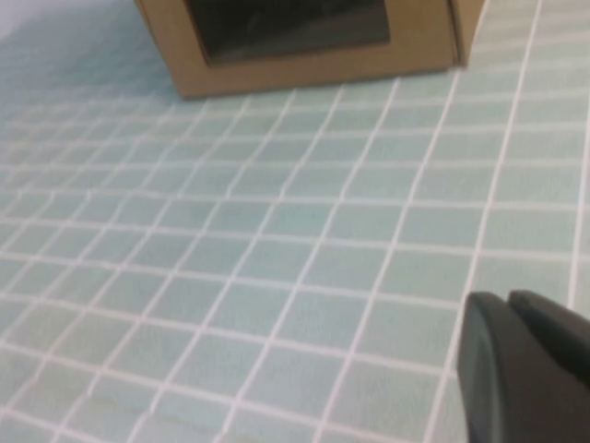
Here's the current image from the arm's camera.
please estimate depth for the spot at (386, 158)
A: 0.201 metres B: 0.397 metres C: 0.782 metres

B

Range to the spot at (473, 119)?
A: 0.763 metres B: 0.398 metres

B

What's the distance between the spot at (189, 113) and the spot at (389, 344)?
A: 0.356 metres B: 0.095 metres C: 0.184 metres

A

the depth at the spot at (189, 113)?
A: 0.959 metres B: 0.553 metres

B

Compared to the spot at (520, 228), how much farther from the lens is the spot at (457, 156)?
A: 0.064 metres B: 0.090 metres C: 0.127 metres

A

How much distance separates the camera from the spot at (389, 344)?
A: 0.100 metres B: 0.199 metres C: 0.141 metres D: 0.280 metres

D

